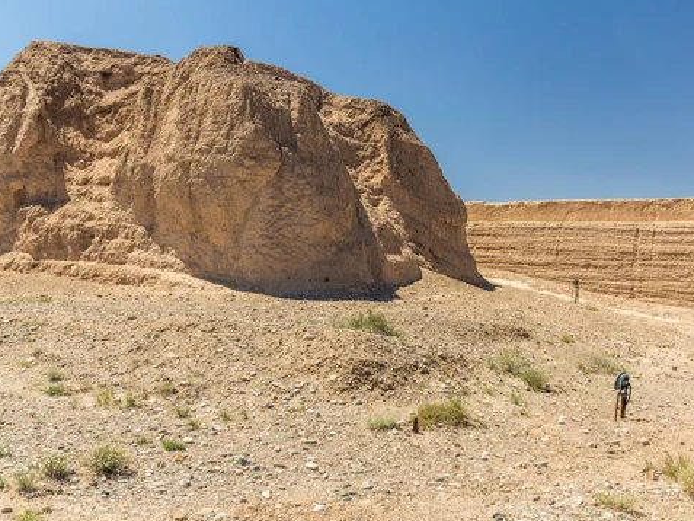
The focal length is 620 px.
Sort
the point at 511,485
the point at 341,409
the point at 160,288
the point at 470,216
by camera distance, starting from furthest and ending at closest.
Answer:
the point at 470,216, the point at 160,288, the point at 341,409, the point at 511,485

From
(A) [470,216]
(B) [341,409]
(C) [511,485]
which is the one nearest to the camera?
(C) [511,485]

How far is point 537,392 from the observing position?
882 cm

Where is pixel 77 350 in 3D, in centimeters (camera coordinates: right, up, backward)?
(-381, -127, -896)

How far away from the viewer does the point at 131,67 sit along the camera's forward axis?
55.9 feet

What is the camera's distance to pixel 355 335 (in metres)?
8.91

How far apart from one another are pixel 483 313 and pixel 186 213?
23.2 ft

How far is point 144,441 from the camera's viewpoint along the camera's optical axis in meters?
6.08

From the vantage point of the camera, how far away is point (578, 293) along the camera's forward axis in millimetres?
24246

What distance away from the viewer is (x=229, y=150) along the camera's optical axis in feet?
45.9

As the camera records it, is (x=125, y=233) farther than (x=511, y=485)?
Yes

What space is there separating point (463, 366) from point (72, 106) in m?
12.7

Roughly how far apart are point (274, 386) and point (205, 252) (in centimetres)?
705

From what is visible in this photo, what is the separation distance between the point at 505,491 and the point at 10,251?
45.7 ft

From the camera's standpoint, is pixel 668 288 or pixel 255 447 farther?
pixel 668 288

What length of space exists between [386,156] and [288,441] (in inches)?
558

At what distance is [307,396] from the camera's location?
7.59 meters

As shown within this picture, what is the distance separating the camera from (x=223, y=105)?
47.3ft

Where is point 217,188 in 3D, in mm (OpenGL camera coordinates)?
(-2876, 1602, -13955)

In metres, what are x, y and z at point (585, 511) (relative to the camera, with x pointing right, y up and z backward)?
(1.93, -2.03, -5.02)

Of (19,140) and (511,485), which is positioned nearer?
(511,485)

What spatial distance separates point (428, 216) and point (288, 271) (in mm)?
7136

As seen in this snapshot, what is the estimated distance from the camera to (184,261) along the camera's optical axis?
558 inches
